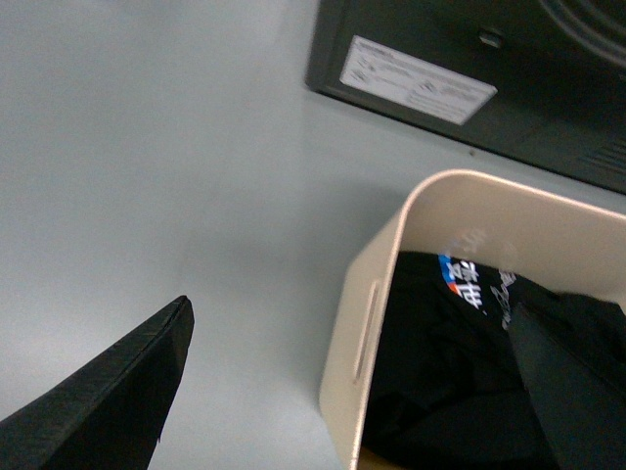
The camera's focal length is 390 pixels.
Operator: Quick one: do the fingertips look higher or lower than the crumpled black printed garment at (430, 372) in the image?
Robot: higher
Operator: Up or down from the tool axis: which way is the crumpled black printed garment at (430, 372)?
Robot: down
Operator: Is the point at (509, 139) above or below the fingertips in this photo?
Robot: above
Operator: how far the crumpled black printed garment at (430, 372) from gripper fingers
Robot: 352 mm
